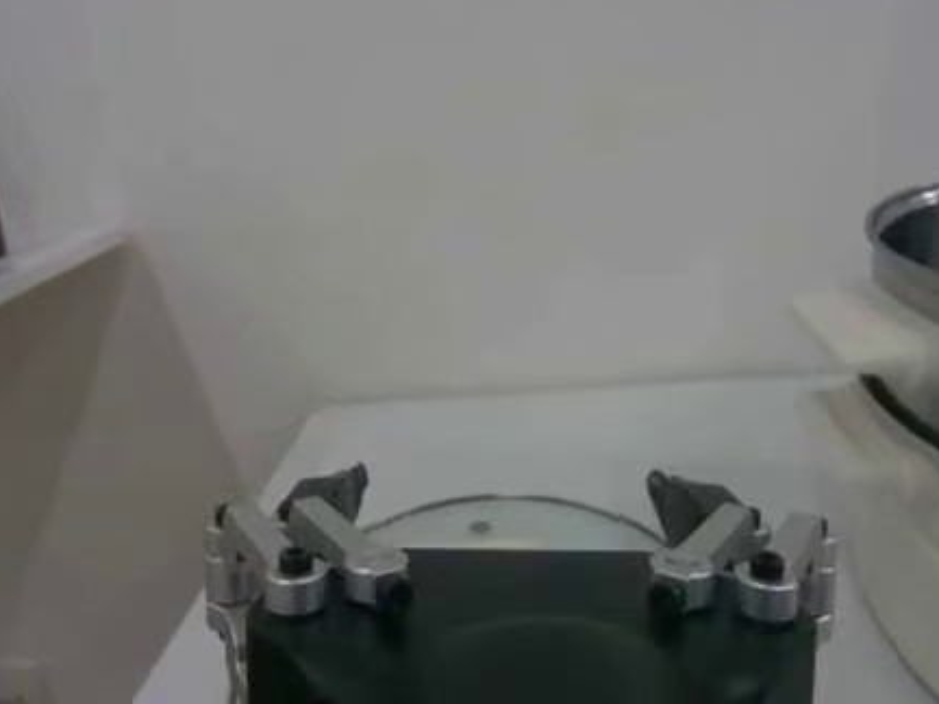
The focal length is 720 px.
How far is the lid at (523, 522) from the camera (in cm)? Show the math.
Real size ≈ 18.3 cm
Edge pixels: (385, 520), (640, 524)
Size in pixels = √((640 − 385)² + (524 − 520)²) = 255 px
Depth = focal length × real size ÷ size in pixels = 720 × 18.3 ÷ 255 = 51.7 cm
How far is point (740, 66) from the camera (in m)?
0.59
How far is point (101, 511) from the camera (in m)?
0.82
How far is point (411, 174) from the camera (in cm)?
64.9
